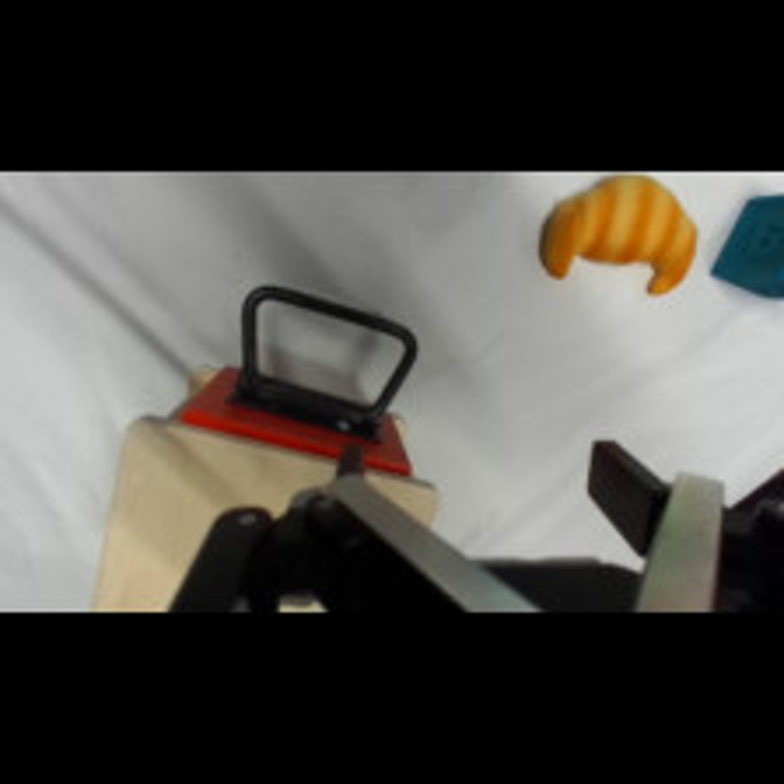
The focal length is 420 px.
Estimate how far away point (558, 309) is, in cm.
31.2
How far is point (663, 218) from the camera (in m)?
0.28
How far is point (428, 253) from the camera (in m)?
0.29
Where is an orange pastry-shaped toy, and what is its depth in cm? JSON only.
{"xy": [624, 218], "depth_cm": 27.3}
